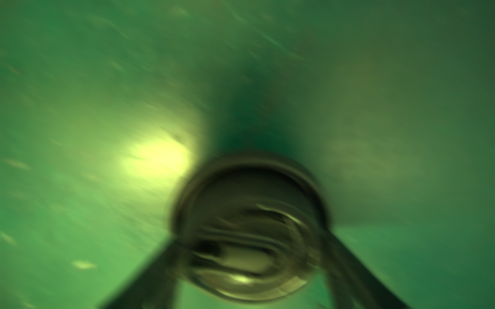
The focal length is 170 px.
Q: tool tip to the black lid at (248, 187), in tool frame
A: Move 0.0 centimeters to the right, 4.1 centimeters up and 0.2 centimeters back.
